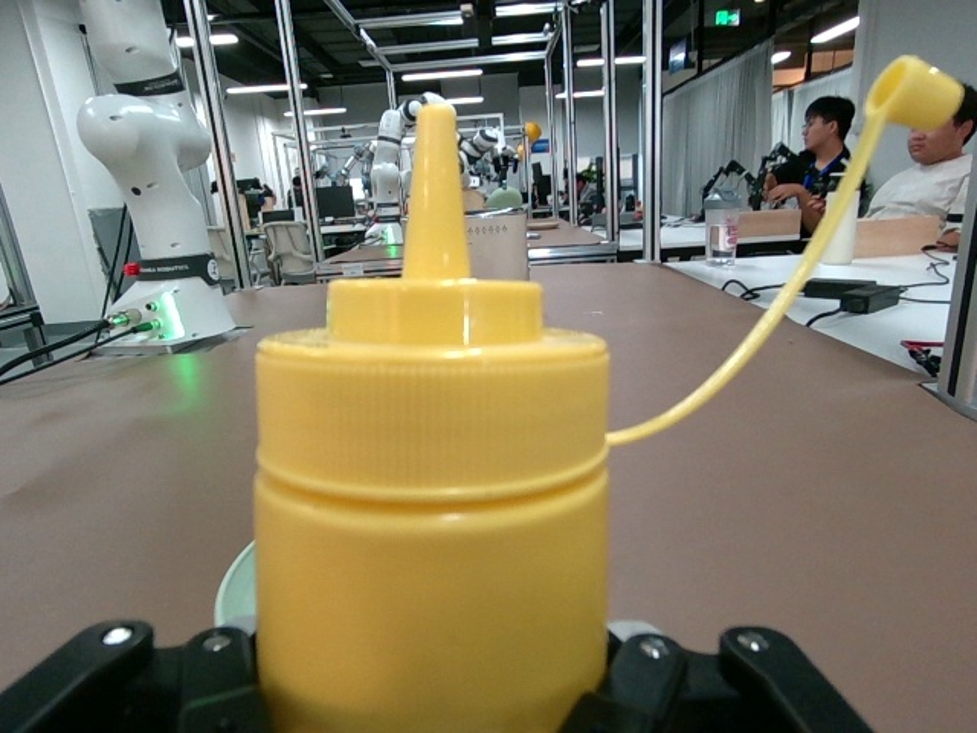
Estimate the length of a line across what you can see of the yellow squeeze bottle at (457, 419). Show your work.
Real size ≈ 5.6 cm
Edges: (260, 419), (605, 419)
Size in the image = 605 - 260 = 345 px
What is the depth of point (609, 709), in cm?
9.0
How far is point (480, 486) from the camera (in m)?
0.086
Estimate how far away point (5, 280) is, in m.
1.707
